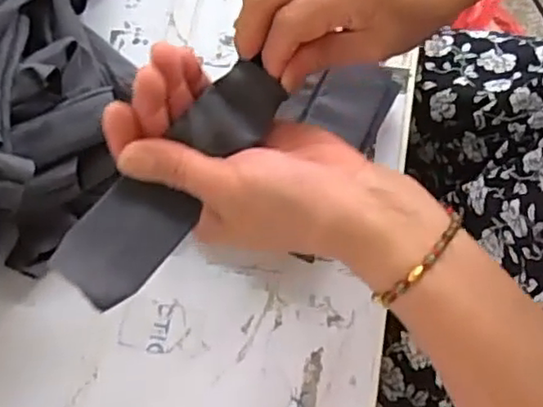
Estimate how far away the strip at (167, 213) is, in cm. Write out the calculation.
Edge pixels: (272, 77), (78, 288)
Real size ~ 14.6 cm
Apparent size = sqrt((272 - 78)**2 + (288 - 77)**2) = 287 px
Focal length ~ 650 px
Distance from the camera = focal length * real size / apparent size = 650 * 14.6 / 287 = 33.1 cm
